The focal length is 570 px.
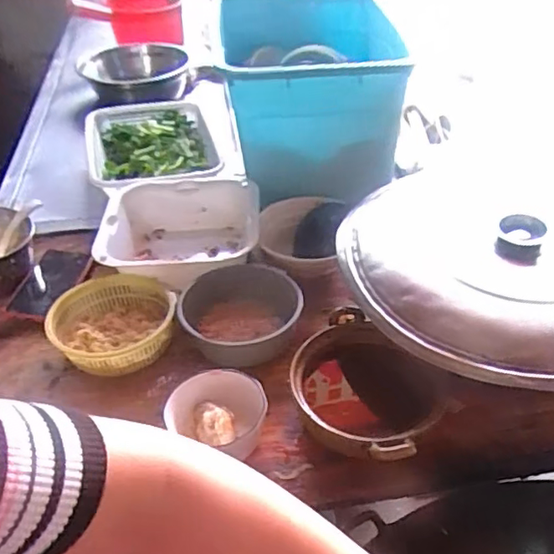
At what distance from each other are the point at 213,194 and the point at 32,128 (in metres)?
0.540

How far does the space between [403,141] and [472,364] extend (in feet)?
2.654

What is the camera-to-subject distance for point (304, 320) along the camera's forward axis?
2.632 ft

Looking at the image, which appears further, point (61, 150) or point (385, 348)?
point (61, 150)

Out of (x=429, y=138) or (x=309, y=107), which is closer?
(x=309, y=107)

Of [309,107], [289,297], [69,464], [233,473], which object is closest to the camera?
[69,464]

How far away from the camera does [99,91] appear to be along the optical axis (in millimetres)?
1362

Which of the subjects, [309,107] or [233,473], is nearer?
[233,473]

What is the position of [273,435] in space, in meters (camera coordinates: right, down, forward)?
(-0.003, 0.189, 0.652)

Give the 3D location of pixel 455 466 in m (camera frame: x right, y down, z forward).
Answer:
(0.212, 0.224, 0.624)

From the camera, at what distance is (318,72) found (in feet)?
2.883

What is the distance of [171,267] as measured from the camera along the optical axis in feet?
2.651

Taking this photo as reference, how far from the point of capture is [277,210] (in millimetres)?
909

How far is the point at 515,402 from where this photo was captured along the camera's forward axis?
0.663 meters

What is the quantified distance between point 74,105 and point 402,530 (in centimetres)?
124.8

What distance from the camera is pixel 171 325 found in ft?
2.443

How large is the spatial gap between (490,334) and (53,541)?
45.9 centimetres

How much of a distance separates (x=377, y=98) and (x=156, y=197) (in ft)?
1.240

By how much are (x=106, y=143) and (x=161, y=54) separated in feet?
1.189

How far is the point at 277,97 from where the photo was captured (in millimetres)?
900

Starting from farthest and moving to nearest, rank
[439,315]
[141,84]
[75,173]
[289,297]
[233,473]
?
[141,84], [75,173], [289,297], [439,315], [233,473]

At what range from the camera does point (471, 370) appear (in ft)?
1.849

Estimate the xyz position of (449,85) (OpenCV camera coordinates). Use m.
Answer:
(0.389, -0.410, 1.307)
